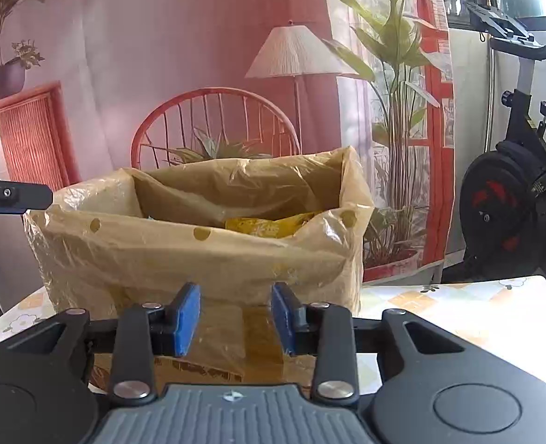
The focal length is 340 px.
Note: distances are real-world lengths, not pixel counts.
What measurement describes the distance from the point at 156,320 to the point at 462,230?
1.407 meters

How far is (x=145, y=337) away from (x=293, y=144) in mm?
772

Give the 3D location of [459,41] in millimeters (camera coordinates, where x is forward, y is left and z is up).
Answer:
(1107, -773, 698)

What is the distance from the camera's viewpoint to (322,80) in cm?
77.1

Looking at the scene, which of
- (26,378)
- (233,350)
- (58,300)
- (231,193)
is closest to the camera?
(26,378)

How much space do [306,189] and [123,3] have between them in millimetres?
614

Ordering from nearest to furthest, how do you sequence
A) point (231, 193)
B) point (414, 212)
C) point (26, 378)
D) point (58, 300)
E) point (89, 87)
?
point (26, 378) < point (58, 300) < point (231, 193) < point (89, 87) < point (414, 212)

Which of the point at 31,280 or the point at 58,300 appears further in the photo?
the point at 31,280

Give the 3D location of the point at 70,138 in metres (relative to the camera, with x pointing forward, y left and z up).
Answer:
(0.678, 0.457, 0.189)

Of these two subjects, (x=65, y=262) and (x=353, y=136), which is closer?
(x=65, y=262)

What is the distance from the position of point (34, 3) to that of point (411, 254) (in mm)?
1241

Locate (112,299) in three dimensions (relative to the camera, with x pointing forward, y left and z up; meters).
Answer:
(0.253, 0.127, -0.064)

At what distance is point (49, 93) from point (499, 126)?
5.209 feet

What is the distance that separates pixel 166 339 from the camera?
8.5 centimetres

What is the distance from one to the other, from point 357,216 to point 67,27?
76.9cm

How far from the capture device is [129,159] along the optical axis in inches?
29.09

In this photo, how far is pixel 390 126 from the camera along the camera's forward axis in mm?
856

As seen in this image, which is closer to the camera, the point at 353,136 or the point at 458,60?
the point at 353,136

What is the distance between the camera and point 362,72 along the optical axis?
0.786 metres

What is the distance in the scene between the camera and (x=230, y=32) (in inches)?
26.94

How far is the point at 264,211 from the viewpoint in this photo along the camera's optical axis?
39.7cm

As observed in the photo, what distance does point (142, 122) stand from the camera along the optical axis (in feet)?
2.342

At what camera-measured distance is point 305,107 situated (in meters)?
0.787
